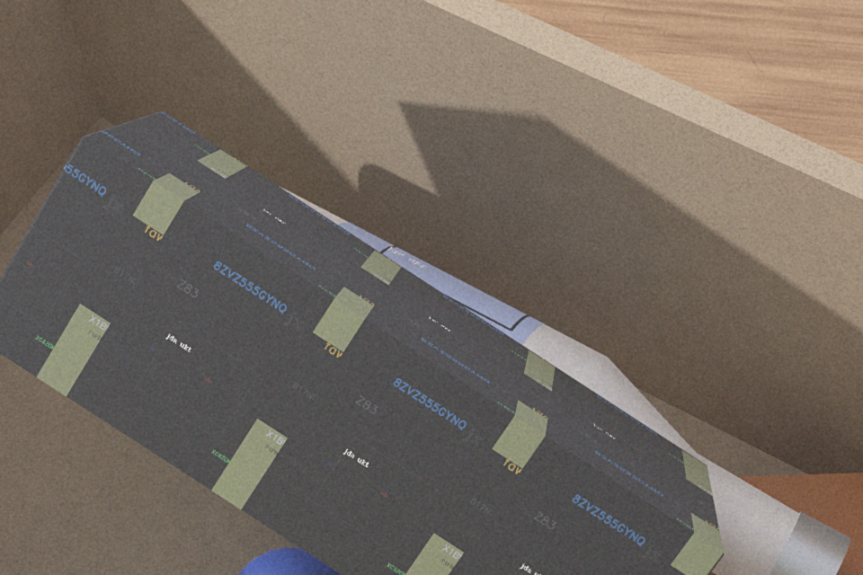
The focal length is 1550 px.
From where the camera stands, is the point at (96, 464) or the point at (490, 350) closer? the point at (490, 350)
What is the depth value of the point at (77, 417)? Answer in centimeters. approximately 57.8 cm
Between the point at (8, 501) and the point at (167, 251), what's closest to the camera? the point at (167, 251)
